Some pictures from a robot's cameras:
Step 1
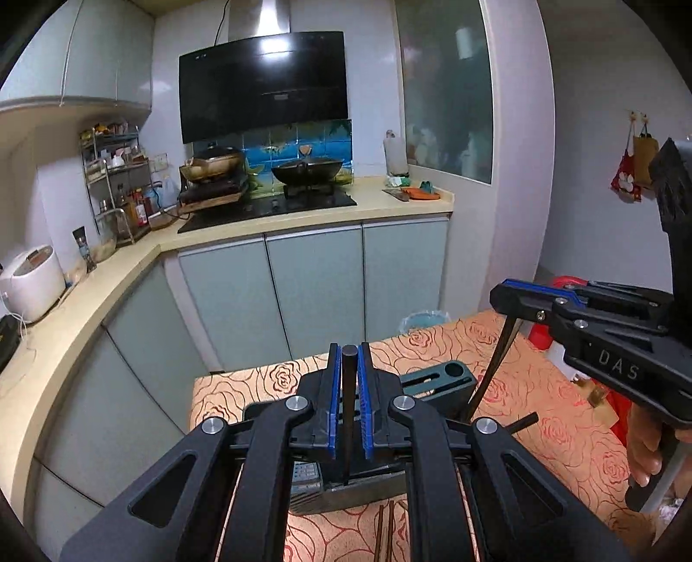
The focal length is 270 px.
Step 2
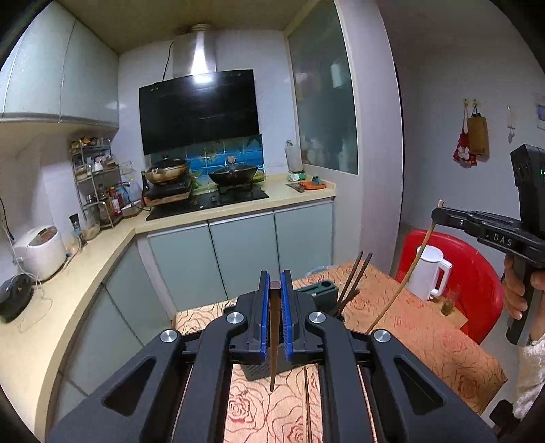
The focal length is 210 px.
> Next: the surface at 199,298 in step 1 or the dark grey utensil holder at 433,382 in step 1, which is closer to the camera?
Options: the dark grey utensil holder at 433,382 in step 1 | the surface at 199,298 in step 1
the dark grey utensil holder at 433,382 in step 1
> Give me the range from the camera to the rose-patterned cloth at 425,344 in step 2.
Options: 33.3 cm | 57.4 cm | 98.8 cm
33.3 cm
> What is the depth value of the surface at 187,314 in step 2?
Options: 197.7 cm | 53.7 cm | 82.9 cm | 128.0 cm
53.7 cm
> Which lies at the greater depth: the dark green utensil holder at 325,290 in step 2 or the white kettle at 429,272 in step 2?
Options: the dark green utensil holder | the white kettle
the white kettle
